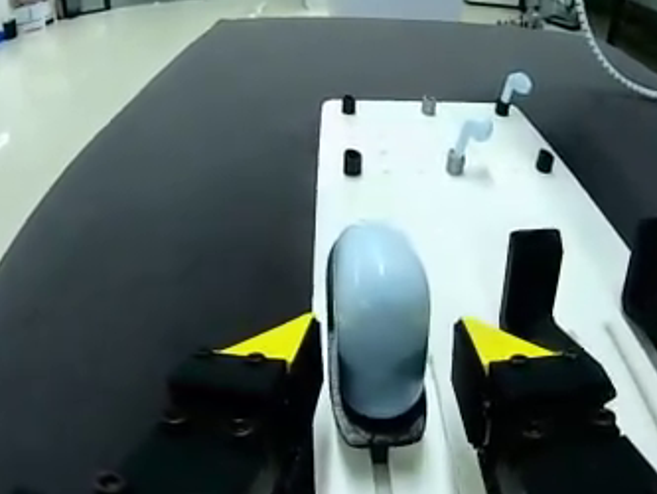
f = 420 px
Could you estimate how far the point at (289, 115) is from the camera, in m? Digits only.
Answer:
0.320
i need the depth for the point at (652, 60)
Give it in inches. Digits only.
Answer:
85.4
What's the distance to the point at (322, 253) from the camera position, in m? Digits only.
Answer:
0.194
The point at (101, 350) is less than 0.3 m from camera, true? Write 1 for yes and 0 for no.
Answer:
1
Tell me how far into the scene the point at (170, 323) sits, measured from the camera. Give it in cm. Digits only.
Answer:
16.8
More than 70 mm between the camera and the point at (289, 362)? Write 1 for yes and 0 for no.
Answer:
1
